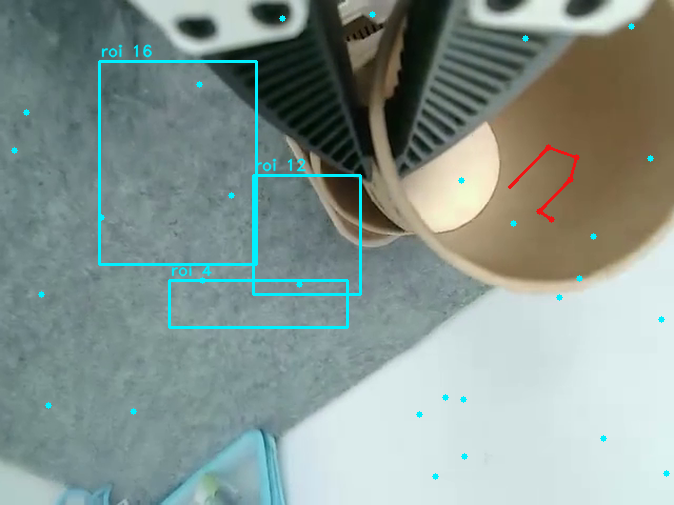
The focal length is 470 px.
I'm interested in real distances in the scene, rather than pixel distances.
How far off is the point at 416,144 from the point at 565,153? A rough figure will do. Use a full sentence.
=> The actual distance between the point at 565,153 and the point at 416,144 is close to 80 mm.
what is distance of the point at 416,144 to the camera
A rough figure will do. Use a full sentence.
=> The distance between the lens and the point at 416,144 is 107 mm.
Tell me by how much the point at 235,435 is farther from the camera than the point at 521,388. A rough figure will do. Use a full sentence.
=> Seen from the camera, the point at 235,435 lies further off than the point at 521,388 by about 112 mm.
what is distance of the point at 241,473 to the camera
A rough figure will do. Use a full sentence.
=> The estimated depth of the point at 241,473 from the camera is 471 mm.
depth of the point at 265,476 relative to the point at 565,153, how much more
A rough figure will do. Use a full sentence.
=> Measured from the camera, the point at 265,476 sits behind the point at 565,153 by 290 mm.
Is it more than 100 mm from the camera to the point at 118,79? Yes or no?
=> yes
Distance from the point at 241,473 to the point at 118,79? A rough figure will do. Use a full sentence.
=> The Euclidean distance from the point at 118,79 to the point at 241,473 measures 372 mm.
